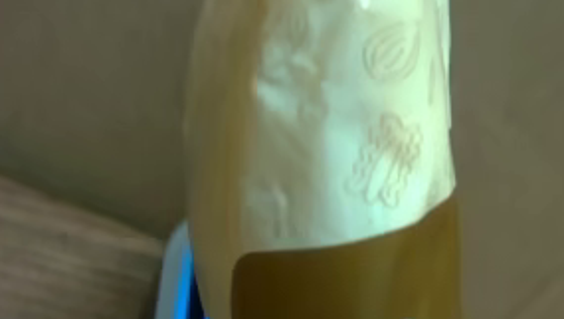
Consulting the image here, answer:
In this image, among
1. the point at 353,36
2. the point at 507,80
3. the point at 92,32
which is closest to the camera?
the point at 353,36

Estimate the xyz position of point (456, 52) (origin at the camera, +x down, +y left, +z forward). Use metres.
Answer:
(-0.037, -0.061, 0.221)

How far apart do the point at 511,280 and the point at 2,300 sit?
0.696ft

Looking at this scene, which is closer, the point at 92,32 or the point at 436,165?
the point at 436,165

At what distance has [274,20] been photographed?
0.216 ft

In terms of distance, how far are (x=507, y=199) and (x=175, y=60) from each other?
0.466 feet

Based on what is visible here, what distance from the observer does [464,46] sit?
22.0 cm

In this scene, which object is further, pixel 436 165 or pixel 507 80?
pixel 507 80

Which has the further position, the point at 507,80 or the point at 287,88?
the point at 507,80

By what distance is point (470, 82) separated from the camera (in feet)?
0.745

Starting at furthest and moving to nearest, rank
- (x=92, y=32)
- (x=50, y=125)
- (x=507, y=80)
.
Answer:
(x=50, y=125)
(x=92, y=32)
(x=507, y=80)

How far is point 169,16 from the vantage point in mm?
241

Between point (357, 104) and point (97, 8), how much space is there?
0.658 feet

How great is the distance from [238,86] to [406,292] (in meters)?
0.027

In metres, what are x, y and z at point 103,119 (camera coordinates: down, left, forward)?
(-0.015, 0.071, 0.277)

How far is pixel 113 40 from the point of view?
25.2cm

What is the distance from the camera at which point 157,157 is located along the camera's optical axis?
0.927 ft

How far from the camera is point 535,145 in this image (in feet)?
0.778

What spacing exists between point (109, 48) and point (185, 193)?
0.071m

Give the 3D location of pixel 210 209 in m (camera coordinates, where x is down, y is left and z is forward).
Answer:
(0.005, 0.007, 0.070)

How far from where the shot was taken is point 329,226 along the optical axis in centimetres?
6.2

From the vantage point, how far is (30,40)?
260 mm

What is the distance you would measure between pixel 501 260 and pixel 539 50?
0.105 metres
